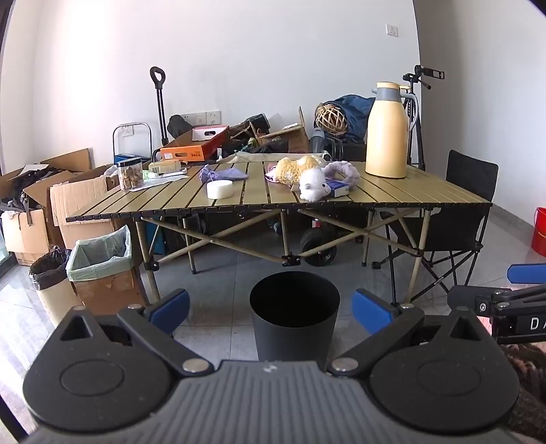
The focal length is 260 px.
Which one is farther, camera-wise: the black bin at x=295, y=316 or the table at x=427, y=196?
black bin

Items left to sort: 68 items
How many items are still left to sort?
There are 68 items left to sort.

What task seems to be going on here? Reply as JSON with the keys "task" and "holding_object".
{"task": "unclear, possibly approaching a bin or table to pick up or drop off items", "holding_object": false}

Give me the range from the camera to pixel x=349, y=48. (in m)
1.302

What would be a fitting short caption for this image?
Gripper facing a cluttered slatted table

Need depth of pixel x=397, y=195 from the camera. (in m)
0.571

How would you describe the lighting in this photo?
Bright and fairly even

